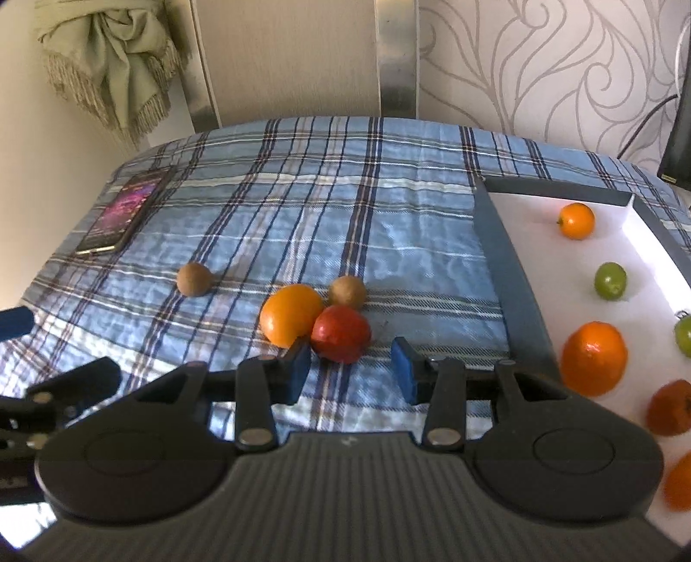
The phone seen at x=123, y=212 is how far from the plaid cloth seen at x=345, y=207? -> about 25.7 cm
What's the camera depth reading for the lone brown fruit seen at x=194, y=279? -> about 20.1 cm
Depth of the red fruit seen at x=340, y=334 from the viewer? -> about 15.5 cm
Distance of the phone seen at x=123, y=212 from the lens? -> about 29.7 cm
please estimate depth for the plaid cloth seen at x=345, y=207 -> about 27.0 cm
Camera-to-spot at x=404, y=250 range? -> about 22.8 cm
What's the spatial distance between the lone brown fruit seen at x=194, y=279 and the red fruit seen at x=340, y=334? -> about 11.4 cm
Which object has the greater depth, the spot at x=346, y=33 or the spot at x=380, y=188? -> the spot at x=346, y=33
